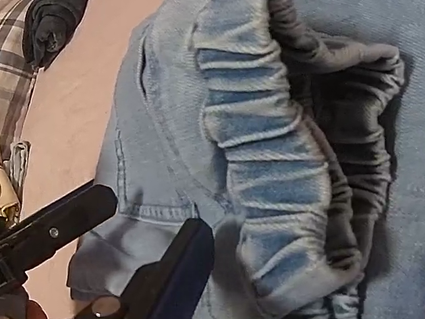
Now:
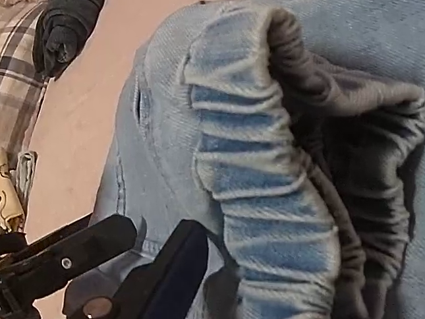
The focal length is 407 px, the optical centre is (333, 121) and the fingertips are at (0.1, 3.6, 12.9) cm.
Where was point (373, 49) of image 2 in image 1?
[354, 19]
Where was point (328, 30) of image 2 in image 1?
[313, 3]
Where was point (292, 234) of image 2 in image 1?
[289, 171]
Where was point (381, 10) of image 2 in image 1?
out of view
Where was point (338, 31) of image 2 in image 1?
[322, 4]
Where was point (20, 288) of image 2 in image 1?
[12, 259]
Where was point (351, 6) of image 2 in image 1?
out of view
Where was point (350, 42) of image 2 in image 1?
[333, 13]
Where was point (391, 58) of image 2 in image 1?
[370, 26]
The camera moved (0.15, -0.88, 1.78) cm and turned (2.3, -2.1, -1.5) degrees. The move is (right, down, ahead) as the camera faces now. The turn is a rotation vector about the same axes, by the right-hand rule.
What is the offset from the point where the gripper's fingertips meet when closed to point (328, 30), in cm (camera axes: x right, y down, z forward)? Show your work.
Match in image 1: (313, 3)
Lens distortion: too large to triangulate
Estimated depth ≈ 12.6 cm
Right of the camera = (x - centre x) * depth / focal length = (328 - 333) * 12.6 / 407 = -0.2 cm
Down from the camera = (y - centre y) * depth / focal length = (30 - 121) * 12.6 / 407 = -2.8 cm
Offset = (right, down, depth) - fingertips = (-0.2, -2.8, 12.6) - (0.1, 3.6, 12.9) = (-0.3, -6.4, -0.3) cm
Is that point where the fingertips would close? no
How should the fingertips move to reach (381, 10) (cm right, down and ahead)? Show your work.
Match in image 1: out of view, so can't triangulate
Estimated depth ≈ 11.6 cm
Right of the camera = (x - centre x) * depth / focal length = (381 - 333) * 11.6 / 407 = 1.4 cm
Down from the camera = (y - centre y) * depth / focal length = (10 - 121) * 11.6 / 407 = -3.2 cm
Offset = (right, down, depth) - fingertips = (1.4, -3.2, 11.6) - (0.1, 3.6, 12.9) = (1.3, -6.8, -1.3) cm
Is that point where the fingertips would close? no
